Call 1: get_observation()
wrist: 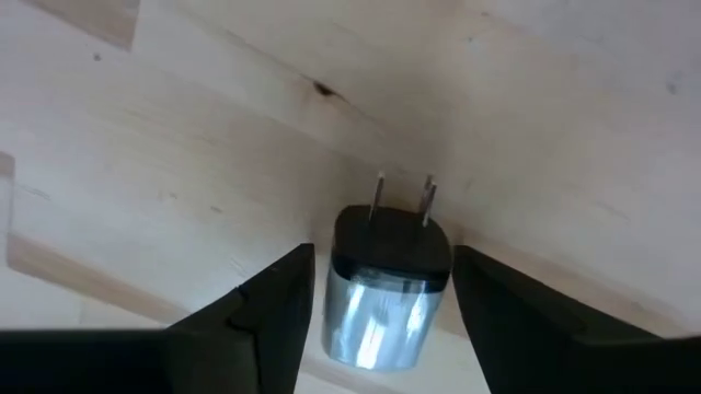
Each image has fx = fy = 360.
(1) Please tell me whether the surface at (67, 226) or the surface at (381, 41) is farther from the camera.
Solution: The surface at (67, 226)
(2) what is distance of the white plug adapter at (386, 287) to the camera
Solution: 9.0 centimetres
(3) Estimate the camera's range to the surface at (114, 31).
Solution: 8.8 centimetres
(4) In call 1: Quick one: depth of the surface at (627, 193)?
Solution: 9.9 centimetres
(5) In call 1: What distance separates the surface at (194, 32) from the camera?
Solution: 8.7 centimetres
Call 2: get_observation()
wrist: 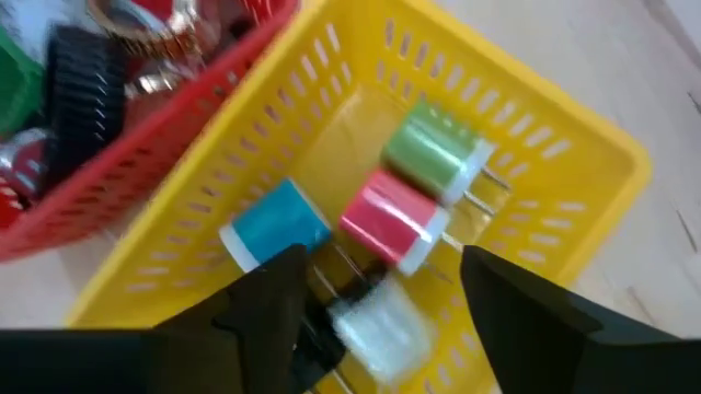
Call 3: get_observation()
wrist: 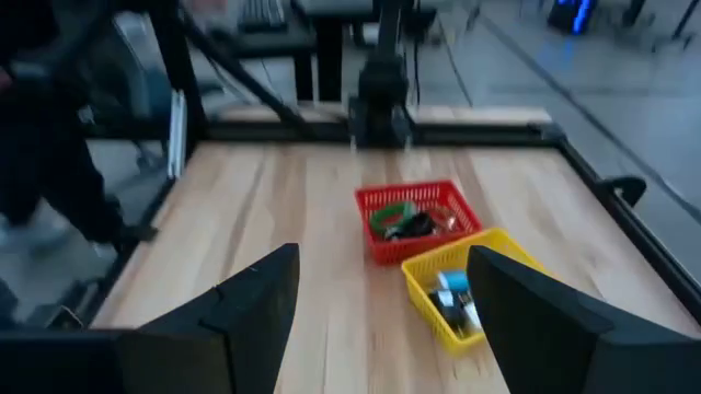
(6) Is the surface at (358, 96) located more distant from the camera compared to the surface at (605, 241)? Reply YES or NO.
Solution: YES
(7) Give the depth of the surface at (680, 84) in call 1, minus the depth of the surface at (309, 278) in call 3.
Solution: -37.9 centimetres
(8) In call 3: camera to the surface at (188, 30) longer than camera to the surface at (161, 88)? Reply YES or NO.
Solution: NO
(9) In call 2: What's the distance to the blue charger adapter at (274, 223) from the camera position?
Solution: 12.2 centimetres
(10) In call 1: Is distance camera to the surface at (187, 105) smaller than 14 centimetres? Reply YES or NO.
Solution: YES
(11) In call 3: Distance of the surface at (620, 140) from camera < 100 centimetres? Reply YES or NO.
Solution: NO
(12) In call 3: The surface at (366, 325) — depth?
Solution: 41.6 centimetres
